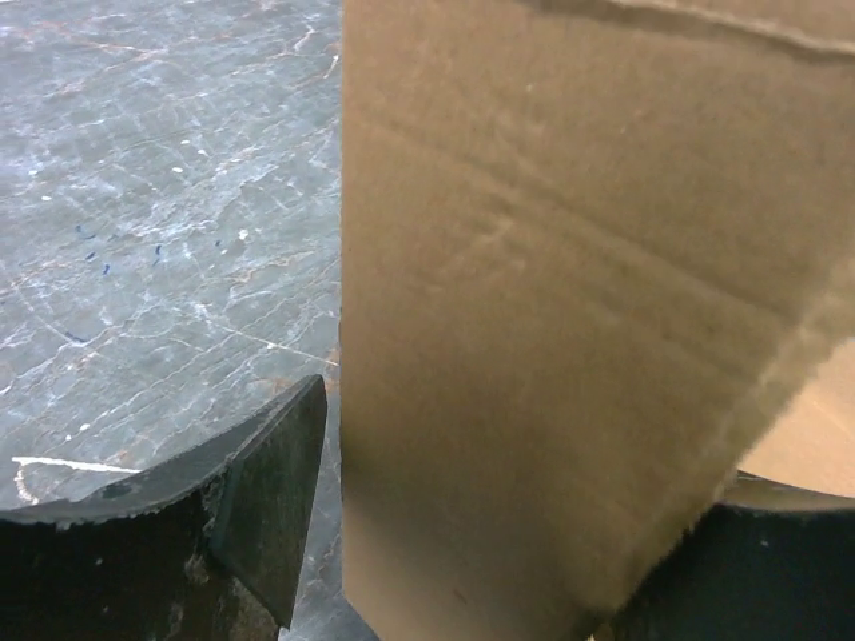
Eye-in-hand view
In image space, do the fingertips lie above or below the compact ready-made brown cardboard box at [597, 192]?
Below.
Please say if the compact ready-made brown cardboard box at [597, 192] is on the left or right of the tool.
Right.
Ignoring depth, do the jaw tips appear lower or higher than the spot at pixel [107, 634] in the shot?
Higher.
